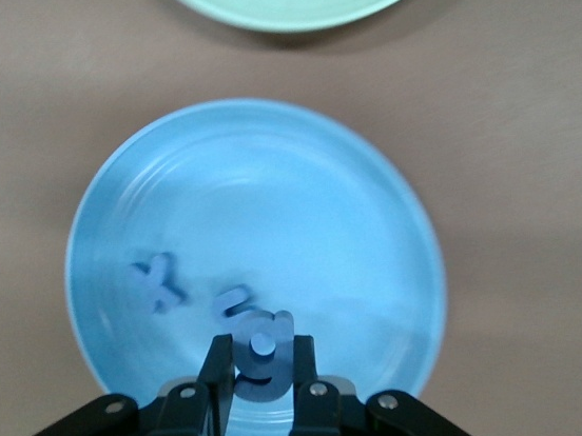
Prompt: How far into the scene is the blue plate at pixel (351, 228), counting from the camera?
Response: 22 cm

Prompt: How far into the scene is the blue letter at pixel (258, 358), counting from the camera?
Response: 14 cm

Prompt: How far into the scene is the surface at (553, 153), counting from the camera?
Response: 20 cm

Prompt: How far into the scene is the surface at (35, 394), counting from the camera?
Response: 27 cm

